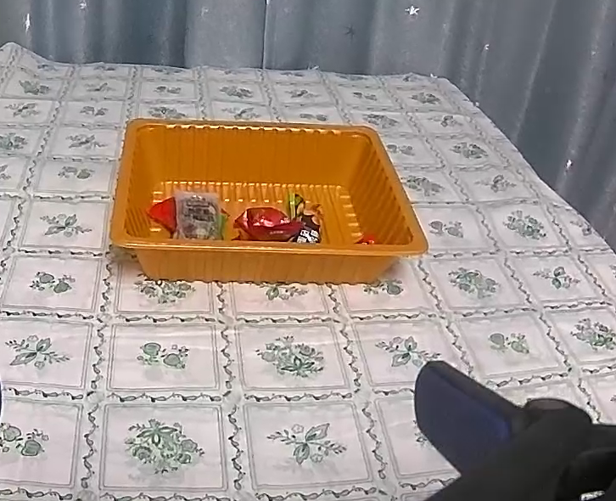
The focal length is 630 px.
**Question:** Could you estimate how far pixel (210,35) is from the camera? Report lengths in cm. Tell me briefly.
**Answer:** The depth is 97 cm.

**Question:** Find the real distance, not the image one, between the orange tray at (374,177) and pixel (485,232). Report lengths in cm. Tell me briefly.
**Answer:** approx 15 cm

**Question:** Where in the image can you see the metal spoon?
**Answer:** I can't find the metal spoon in this picture.

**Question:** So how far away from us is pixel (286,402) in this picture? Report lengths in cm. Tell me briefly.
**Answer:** 47 cm or so.

